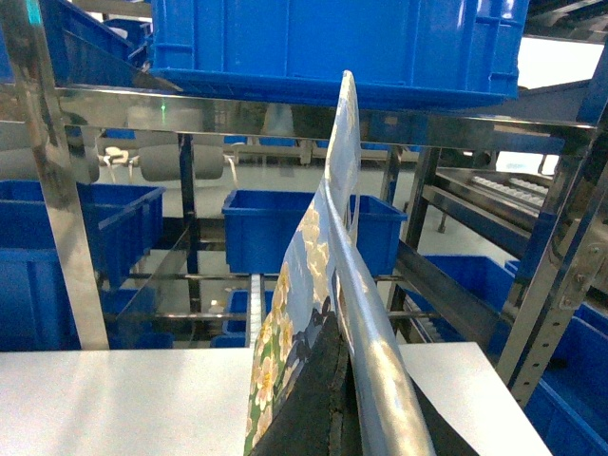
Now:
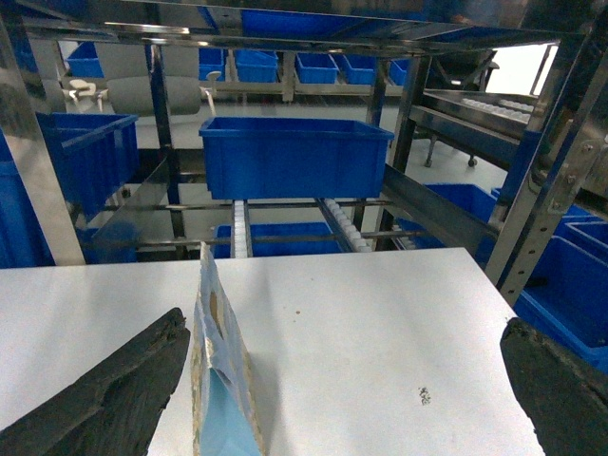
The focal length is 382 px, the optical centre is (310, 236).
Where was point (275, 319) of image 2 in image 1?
hidden
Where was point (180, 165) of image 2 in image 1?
[201, 233]
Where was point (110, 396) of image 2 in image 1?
on the gripper
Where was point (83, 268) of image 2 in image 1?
[106, 354]
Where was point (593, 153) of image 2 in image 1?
[600, 255]
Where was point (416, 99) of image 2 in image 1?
[428, 178]
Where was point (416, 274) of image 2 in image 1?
[428, 371]
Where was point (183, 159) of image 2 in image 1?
[204, 227]
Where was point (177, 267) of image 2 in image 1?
[194, 356]
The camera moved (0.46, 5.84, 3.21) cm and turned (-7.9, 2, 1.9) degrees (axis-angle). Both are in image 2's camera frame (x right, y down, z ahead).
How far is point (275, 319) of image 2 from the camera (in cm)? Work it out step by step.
Match in image 1: hidden, so can't triangulate
Estimated depth ≈ 45.2 cm
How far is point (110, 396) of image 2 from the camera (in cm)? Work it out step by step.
Match in image 1: it moves with the camera, so can't triangulate
Estimated depth ≈ 6.9 cm
